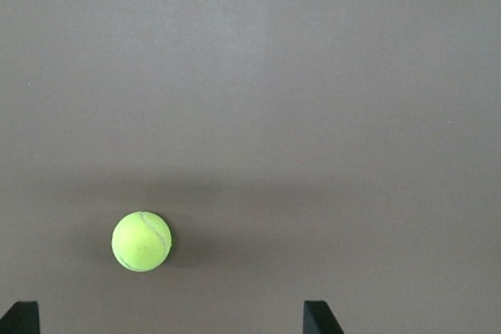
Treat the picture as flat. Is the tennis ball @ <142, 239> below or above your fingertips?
above
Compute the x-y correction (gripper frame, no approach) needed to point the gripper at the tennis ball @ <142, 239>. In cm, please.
5.6 to the left, 7.8 down
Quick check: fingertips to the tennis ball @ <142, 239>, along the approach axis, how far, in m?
0.335
